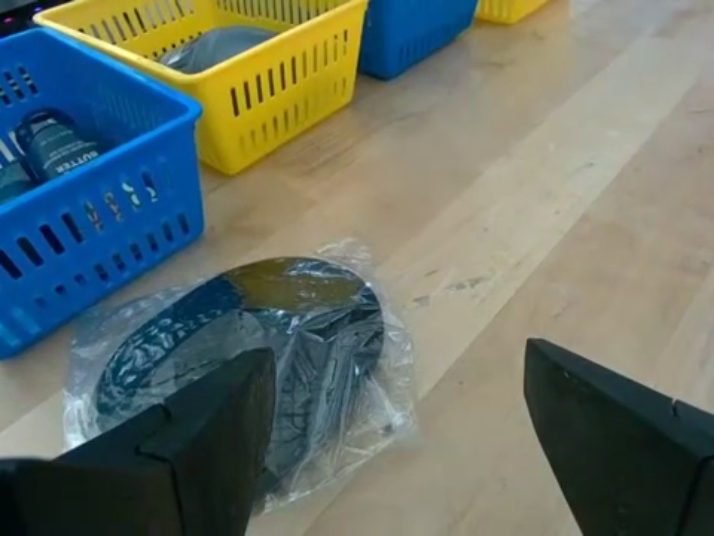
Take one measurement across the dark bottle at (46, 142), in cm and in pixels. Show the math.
Real span: about 2.6 cm
Endpoints: (26, 153), (76, 128)
Span in pixels = sqrt((76 - 26)^2 + (153 - 128)^2) = 56 px
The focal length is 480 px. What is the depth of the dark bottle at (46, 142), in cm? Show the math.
Distance from the camera = focal length * real span / span in pixels = 480 * 2.6 / 56 = 22.3 cm
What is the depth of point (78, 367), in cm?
16.1
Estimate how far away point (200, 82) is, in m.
0.190
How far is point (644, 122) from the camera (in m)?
0.230
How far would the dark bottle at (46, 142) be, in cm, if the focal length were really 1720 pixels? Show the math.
Distance from the camera = focal length * real span / span in pixels = 1720 * 2.6 / 56 = 79.9 cm
